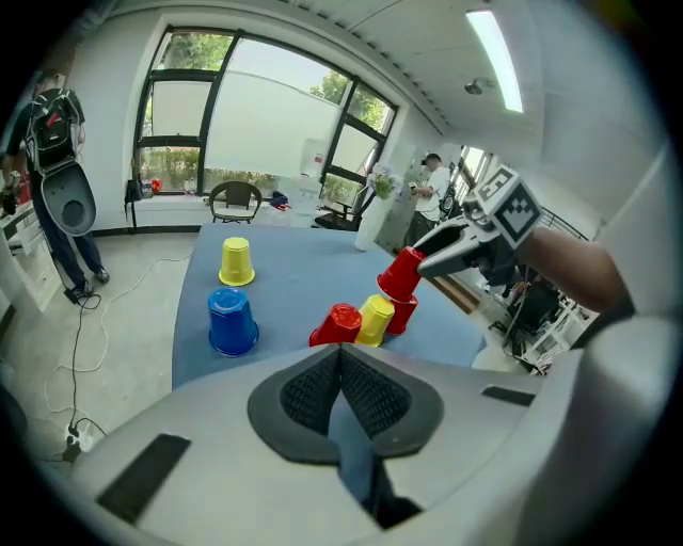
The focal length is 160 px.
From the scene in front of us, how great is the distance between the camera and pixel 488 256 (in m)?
0.17

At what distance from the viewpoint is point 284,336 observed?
241mm

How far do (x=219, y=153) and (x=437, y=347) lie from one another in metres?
2.59

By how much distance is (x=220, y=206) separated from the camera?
60.09 inches

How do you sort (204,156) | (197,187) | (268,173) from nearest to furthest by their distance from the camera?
(204,156)
(197,187)
(268,173)

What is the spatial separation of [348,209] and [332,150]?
3.172ft

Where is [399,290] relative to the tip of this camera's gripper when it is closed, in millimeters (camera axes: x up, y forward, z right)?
(15, 142, 91)

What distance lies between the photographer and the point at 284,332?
0.25 m

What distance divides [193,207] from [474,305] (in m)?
4.22

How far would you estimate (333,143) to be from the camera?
207.7 centimetres

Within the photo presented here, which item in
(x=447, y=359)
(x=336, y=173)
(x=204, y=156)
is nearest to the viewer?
(x=447, y=359)

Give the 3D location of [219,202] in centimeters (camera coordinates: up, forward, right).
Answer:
(78.8, 160.1, -144.0)

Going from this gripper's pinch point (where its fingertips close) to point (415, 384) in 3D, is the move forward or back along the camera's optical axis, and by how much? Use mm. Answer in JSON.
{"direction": "back", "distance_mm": 50}

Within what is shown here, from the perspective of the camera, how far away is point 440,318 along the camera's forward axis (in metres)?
0.41

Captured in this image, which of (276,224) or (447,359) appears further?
(276,224)

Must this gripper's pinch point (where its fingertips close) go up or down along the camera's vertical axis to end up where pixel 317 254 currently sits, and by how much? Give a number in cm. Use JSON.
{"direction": "up", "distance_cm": 9.5}

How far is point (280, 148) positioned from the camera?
1.82m

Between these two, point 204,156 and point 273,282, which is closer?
point 273,282

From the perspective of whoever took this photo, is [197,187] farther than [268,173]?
No

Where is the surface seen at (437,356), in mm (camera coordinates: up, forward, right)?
(-193, 290, 211)

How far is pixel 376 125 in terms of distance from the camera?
220.1cm

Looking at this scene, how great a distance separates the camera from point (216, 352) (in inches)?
6.97

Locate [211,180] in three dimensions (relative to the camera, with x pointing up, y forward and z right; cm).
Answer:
(111.4, 159.8, -162.9)

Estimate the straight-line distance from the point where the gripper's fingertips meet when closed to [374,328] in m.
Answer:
0.16

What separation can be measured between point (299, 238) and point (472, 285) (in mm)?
3485

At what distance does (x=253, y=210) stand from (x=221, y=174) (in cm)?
75.8

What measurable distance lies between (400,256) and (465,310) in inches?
107.08
